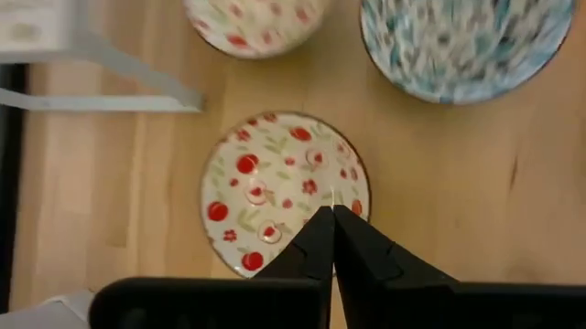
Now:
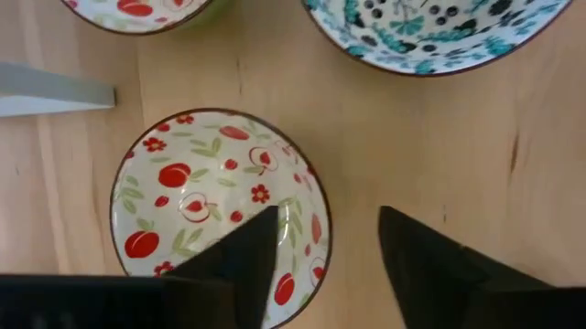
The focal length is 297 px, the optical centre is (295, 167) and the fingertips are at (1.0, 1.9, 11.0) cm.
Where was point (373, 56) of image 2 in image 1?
[409, 88]
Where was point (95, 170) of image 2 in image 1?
[173, 162]
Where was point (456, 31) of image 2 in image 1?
[470, 79]
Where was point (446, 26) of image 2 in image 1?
[463, 75]
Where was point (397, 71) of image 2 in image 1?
[426, 101]
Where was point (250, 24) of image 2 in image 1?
[317, 61]
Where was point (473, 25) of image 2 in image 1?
[483, 76]
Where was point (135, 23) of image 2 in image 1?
[238, 51]
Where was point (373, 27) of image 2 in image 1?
[409, 71]
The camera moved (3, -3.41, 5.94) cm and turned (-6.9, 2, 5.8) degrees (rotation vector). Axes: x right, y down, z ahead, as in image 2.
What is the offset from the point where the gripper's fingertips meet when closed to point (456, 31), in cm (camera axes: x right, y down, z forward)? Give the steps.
Match in image 1: (470, 79)
Lens distortion: small
With the camera's turn undone = (470, 79) rotated by (6.9, -2, -5.8) degrees = (452, 23)
Shift in y = 23 - 31 = -8 px, too small to triangulate
Depth ≈ 17.7 cm
Right of the camera = (x - centre x) · depth / focal length = (456 - 295) · 17.7 / 297 = 9.6 cm
Down from the camera = (y - centre y) · depth / focal length = (31 - 167) · 17.7 / 297 = -8.1 cm
From the fingertips = (right, down, depth) - fingertips = (9.6, -8.1, 17.7) - (1.0, 1.9, 11.0) = (8.6, -10.0, 6.7) cm
Between the fingers? no
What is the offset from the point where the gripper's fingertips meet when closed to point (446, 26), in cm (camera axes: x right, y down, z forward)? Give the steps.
Match in image 1: (463, 75)
Lens distortion: small
With the camera's turn undone = (463, 75) rotated by (6.9, -2, -5.8) degrees = (445, 19)
Shift in y = 19 - 26 = -7 px, too small to triangulate
Depth ≈ 18.0 cm
Right of the camera ≈ 9.2 cm
Down from the camera ≈ -8.7 cm
From the fingertips = (right, down, depth) - fingertips = (9.2, -8.7, 18.0) - (1.0, 1.9, 11.0) = (8.2, -10.6, 7.0) cm
Between the fingers? no
